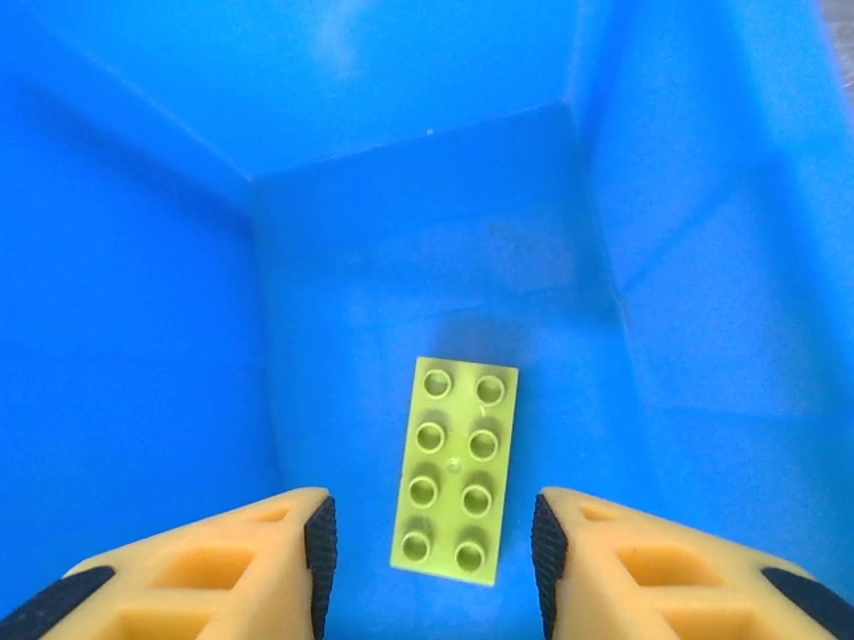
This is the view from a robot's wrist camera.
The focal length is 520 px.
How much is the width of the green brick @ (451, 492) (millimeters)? Something like 31 mm.
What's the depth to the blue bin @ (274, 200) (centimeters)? 20.2 cm, roughly.
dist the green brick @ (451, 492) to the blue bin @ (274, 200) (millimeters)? They're about 127 mm apart.
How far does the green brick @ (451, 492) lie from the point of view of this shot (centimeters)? Maybe 15.7 cm.
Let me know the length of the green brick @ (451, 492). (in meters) It's about 0.063 m long.
